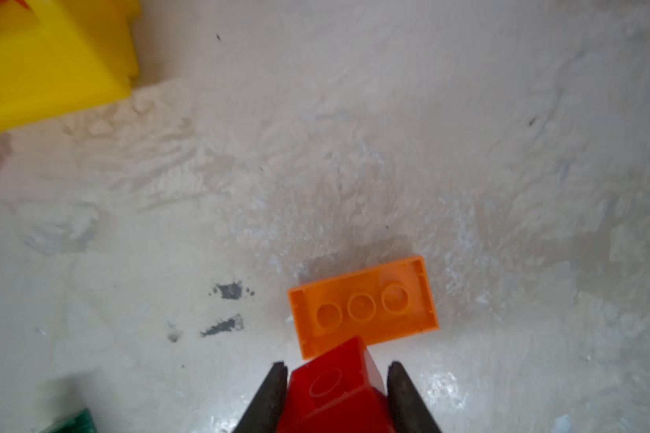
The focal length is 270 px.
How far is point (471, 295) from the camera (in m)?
0.132
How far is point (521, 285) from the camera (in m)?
0.130
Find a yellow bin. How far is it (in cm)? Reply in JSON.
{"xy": [49, 60], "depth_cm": 10.3}
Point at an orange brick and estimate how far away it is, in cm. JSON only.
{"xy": [373, 303], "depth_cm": 12.3}
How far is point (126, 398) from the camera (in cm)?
14.4
